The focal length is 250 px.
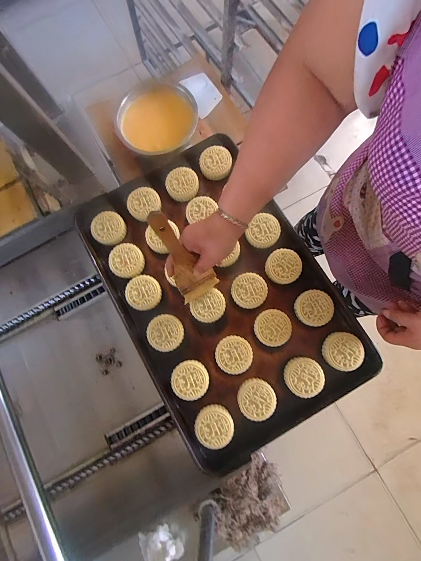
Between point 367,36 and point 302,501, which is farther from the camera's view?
point 302,501

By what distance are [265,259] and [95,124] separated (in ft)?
2.188

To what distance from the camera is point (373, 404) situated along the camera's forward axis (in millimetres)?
1136

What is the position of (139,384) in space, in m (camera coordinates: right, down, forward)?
(-0.151, 0.221, 0.529)

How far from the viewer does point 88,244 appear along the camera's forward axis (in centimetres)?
54.2

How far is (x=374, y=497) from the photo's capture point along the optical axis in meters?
1.094

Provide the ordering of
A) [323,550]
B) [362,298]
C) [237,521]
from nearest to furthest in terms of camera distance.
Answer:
[237,521], [362,298], [323,550]

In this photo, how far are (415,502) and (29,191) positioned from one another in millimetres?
1878

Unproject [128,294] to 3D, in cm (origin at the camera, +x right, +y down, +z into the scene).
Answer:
(-17.0, 2.9, 51.8)

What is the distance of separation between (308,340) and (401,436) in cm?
104.0

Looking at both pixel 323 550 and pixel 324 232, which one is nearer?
pixel 324 232

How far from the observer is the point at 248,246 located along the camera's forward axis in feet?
1.783

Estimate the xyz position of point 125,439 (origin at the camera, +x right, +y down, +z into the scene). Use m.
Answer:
(-0.167, 0.315, 0.494)

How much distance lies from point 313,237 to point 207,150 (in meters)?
0.424

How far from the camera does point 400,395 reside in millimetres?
1128

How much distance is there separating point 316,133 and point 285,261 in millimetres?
247

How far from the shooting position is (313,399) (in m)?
0.474

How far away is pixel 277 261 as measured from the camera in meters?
0.516

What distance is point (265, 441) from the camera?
458 millimetres

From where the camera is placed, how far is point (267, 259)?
53.2cm

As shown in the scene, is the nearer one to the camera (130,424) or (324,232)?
(130,424)

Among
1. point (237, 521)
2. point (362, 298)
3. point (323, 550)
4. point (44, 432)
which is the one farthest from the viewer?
point (323, 550)

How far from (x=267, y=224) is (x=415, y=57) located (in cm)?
34.7
